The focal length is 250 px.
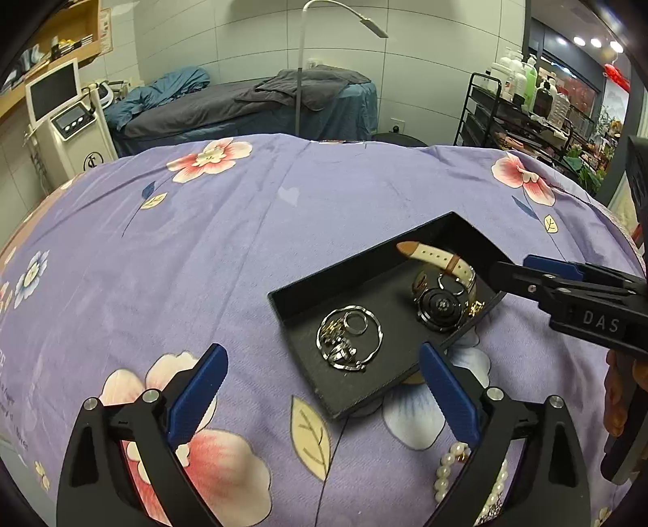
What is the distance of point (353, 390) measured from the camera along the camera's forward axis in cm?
16.1

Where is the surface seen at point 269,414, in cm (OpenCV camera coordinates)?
(-3.7, 9.6, 14.8)

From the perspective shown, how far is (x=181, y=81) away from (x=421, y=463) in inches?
78.32

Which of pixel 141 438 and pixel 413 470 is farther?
pixel 413 470

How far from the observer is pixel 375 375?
0.550 ft

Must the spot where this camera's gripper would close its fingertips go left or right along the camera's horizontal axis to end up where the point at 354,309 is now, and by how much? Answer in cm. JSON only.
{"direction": "right", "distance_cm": 2.6}

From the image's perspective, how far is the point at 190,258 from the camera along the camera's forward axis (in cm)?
23.8

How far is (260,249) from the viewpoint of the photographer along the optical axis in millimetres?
247

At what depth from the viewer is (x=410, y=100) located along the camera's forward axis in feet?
3.51

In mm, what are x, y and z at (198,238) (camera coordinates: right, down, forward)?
(-143, -40, 258)

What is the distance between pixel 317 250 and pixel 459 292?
5.67 inches

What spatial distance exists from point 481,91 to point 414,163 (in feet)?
2.71

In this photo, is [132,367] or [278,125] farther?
[278,125]

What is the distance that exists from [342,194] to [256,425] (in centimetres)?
27.3

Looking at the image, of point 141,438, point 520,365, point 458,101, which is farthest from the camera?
point 458,101

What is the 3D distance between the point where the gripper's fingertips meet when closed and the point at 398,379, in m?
0.06

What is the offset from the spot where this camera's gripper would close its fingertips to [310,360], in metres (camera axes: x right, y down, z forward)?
(-0.010, 0.030, 0.045)

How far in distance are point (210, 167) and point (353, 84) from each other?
767mm

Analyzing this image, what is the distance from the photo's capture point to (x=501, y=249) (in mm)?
237

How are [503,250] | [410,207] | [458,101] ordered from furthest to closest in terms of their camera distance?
[458,101]
[410,207]
[503,250]

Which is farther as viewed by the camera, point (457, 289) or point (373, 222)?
point (373, 222)

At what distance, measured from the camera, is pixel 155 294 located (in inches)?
8.13

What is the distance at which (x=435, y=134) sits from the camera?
45.34 inches

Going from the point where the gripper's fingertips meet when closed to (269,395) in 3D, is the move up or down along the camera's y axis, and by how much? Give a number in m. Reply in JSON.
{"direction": "down", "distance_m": 0.051}

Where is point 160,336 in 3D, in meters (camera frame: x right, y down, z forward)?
(-0.142, 0.055, 0.178)

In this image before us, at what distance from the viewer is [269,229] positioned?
267 mm

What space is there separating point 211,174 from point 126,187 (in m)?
0.20
